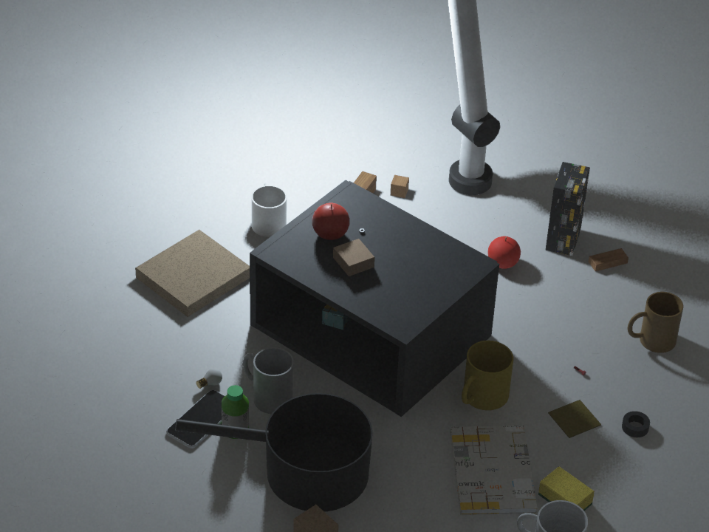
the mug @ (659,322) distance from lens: 3.9 m
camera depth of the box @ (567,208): 4.0 m
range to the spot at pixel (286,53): 4.6 m
